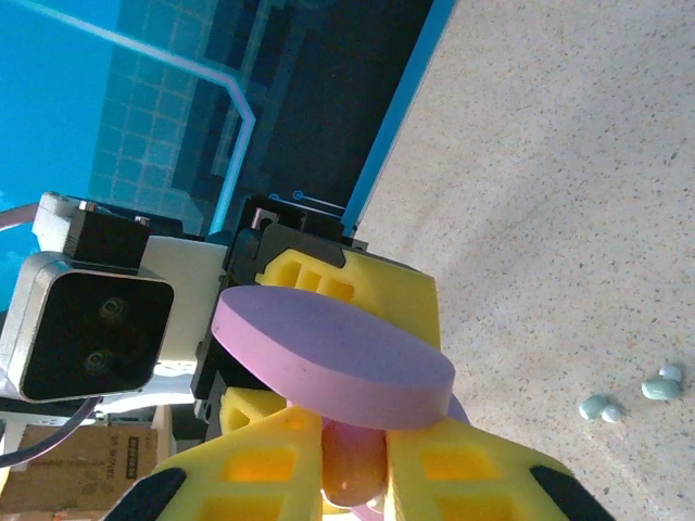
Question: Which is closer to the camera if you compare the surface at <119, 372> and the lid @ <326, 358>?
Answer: The lid @ <326, 358>

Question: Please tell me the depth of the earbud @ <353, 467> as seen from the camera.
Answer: 8.2 cm

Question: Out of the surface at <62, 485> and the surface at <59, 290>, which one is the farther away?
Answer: The surface at <62, 485>

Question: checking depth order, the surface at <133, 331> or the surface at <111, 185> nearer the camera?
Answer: The surface at <133, 331>

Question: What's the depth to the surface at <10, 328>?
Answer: 12.6 cm

